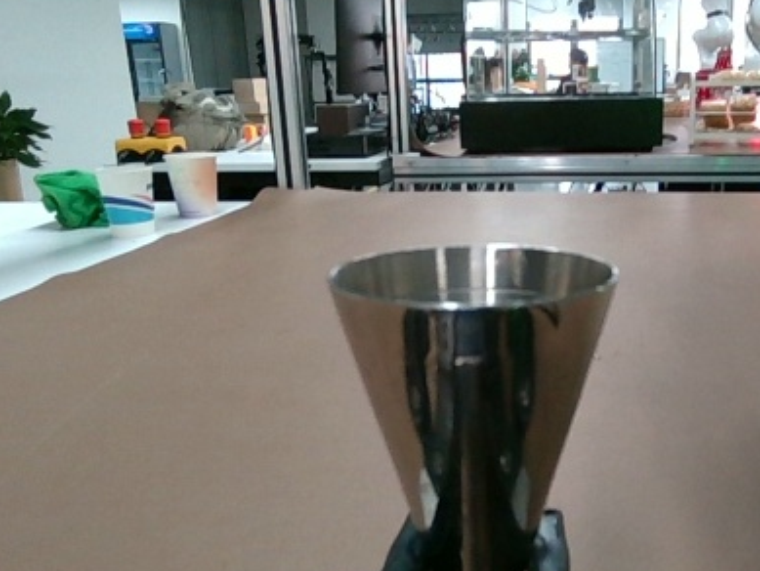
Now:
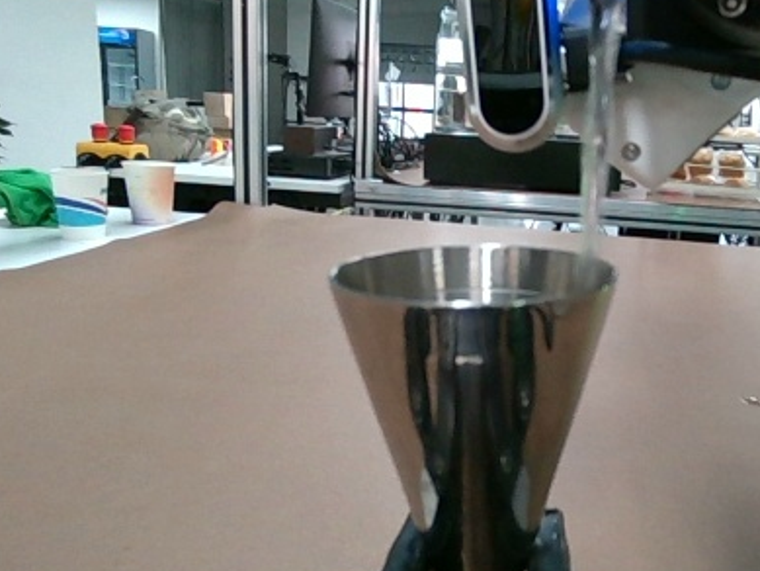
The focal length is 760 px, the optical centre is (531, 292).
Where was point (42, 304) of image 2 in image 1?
[102, 306]
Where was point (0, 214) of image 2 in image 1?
[51, 217]
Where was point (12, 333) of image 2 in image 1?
[77, 338]
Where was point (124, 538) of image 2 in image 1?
[218, 550]
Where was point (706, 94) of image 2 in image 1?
moved
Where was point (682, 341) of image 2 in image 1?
[757, 298]
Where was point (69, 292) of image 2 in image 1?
[127, 292]
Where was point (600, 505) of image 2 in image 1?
[707, 483]
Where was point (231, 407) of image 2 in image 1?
[306, 401]
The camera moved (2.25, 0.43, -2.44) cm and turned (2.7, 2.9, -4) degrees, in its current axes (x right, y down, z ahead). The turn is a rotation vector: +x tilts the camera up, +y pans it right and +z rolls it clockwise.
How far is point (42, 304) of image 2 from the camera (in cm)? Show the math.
Same point in image 1: (102, 306)
Lens distortion: small
With the camera's turn undone = (102, 306) rotated by (-2.7, -2.9, 4) degrees = (48, 311)
Parallax in y = 311 − 304 = 7 px, too small to triangulate
Estimated depth ≈ 62.8 cm
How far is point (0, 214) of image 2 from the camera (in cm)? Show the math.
Same point in image 1: (51, 217)
Lens distortion: small
With the camera's turn undone = (51, 217) rotated by (-2.7, -2.9, 4) degrees = (3, 215)
Parallax in x = 3 − 0 = 3 px, too small to triangulate
Estimated depth ≈ 109.8 cm
